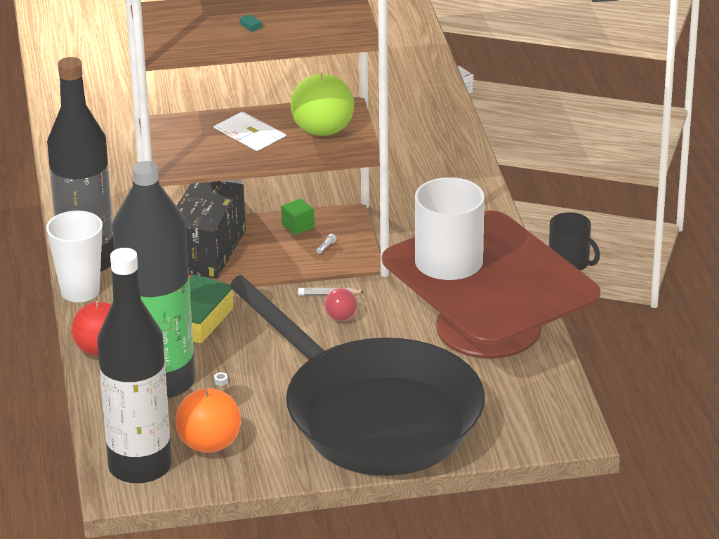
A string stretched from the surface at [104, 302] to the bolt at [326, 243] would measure 0.34 m.
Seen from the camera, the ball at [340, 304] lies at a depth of 3.23 m.
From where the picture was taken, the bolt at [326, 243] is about 3.38 m away.
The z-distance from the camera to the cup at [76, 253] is 3.24 m.
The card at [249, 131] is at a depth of 3.31 m.
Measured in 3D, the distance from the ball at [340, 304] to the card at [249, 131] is 0.27 m.
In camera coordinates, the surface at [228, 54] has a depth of 3.14 m.
